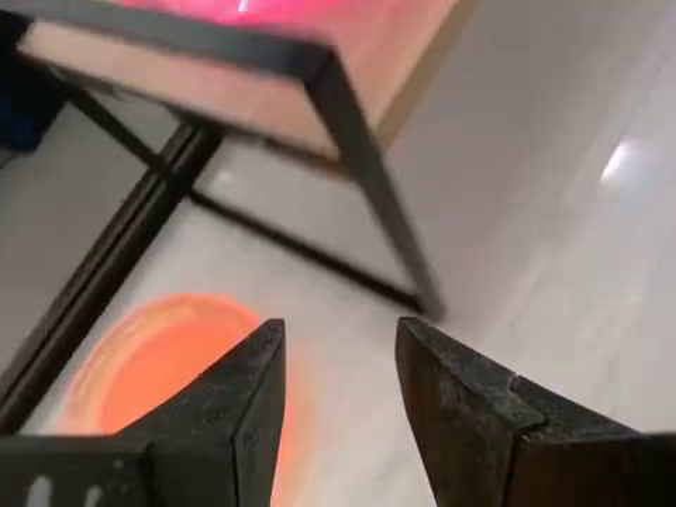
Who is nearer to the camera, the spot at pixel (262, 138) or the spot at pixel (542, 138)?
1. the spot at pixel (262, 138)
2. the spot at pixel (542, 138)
1

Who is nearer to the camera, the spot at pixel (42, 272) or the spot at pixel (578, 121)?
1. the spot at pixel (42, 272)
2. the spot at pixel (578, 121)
2

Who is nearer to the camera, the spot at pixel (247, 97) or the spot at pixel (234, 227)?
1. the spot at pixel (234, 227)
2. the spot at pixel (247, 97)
2

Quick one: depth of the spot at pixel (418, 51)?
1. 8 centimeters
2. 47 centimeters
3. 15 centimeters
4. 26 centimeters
3

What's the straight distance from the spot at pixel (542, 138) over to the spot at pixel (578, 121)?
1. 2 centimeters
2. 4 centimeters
1

